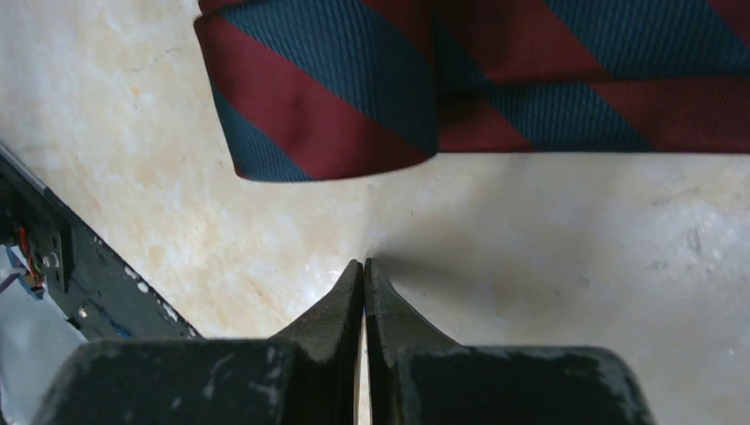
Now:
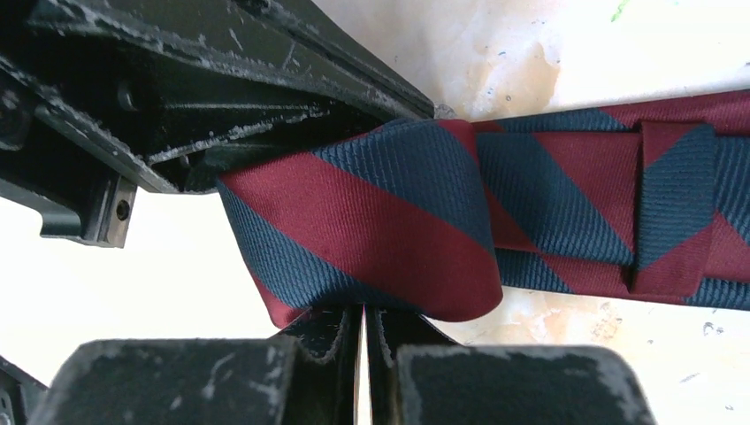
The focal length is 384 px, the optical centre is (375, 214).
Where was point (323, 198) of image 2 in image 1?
moved
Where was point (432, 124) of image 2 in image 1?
moved
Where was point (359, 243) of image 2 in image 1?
moved
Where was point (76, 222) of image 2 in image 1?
out of view
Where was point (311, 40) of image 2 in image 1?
moved
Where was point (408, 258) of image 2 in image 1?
moved
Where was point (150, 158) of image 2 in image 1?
out of view
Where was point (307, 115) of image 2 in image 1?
moved
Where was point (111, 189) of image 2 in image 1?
moved
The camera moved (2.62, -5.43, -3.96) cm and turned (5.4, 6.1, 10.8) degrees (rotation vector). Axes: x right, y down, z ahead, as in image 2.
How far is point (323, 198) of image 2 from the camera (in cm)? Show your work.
In image 1: it moved, so can't triangulate
Depth ≈ 8.8 cm
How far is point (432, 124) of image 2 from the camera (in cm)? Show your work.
In image 1: it moved, so can't triangulate
Depth ≈ 8.8 cm
